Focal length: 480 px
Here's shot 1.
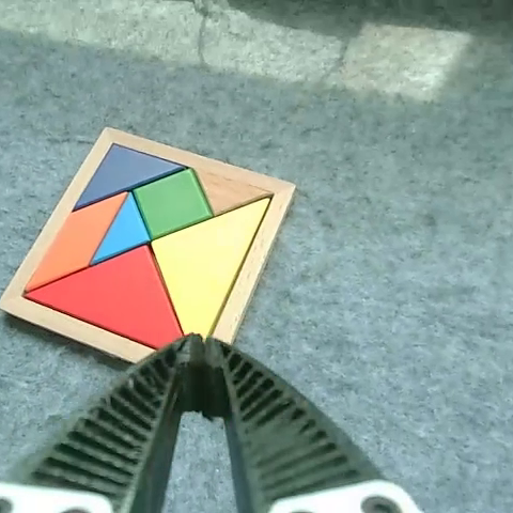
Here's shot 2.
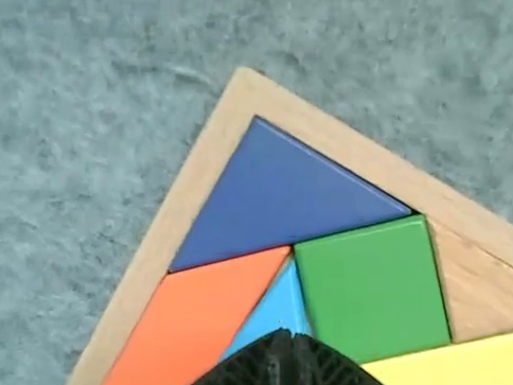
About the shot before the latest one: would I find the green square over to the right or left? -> left
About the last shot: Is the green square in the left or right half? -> right
